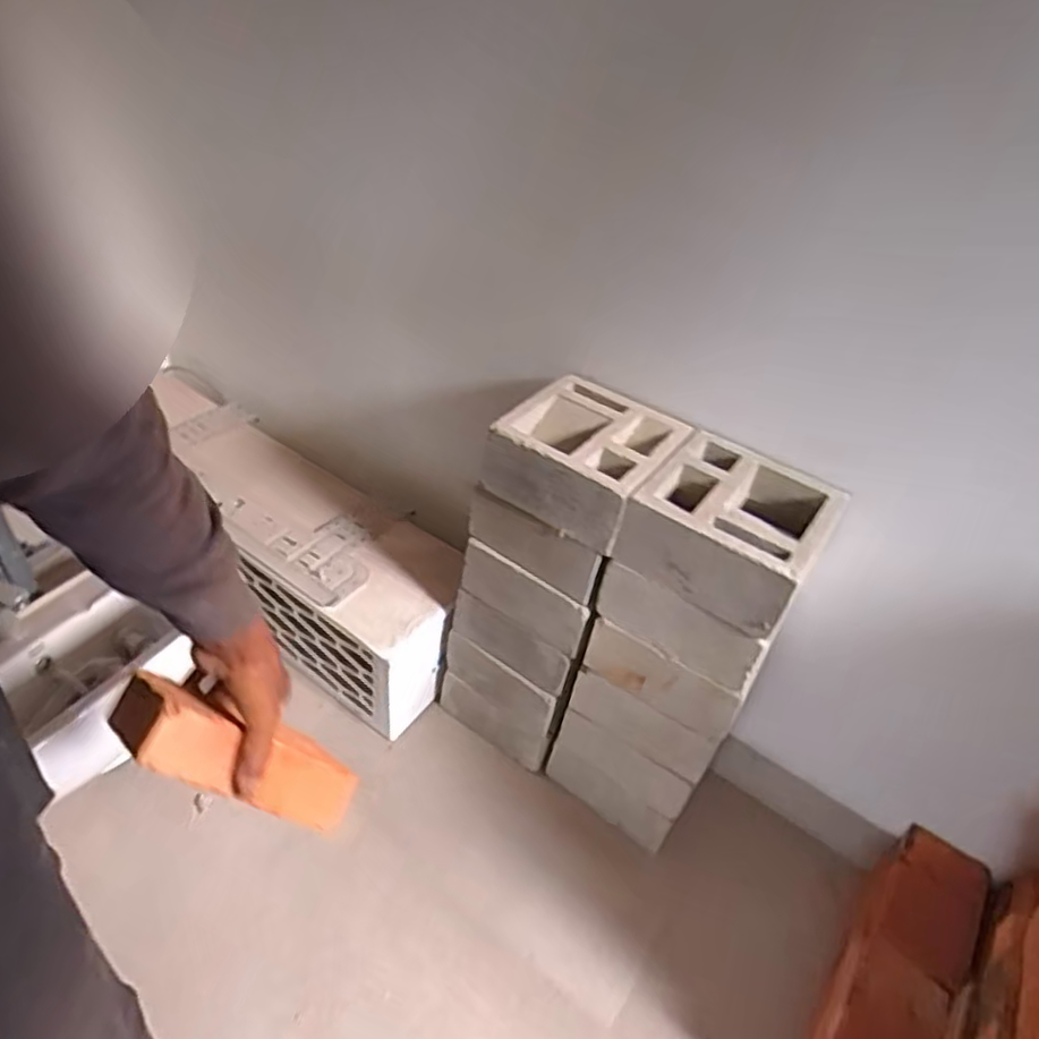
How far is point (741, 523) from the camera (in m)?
0.852
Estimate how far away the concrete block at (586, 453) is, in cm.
98.5
